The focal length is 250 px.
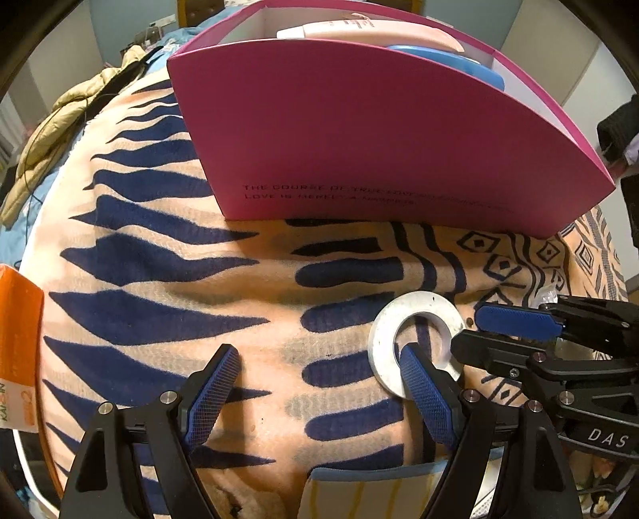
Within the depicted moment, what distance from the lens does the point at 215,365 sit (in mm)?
87

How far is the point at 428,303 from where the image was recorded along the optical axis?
0.398 ft

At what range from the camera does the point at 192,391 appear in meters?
0.071

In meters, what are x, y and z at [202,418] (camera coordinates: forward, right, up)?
(0.066, -0.040, -0.046)

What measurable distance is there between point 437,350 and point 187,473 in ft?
0.415

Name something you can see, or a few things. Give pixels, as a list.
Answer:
- padded jacket [72,120]
- pink box [360,132]
- patterned blanket [248,304]

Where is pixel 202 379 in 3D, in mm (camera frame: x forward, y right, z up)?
(79, -44, -36)

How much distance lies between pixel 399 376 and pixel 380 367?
0.036 ft

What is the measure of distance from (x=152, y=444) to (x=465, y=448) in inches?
3.42

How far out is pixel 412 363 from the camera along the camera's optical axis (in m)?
0.098

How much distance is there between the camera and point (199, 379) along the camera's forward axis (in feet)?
0.257

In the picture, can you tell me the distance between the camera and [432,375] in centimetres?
8.3

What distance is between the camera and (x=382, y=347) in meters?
0.113

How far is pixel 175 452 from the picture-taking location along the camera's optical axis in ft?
0.149
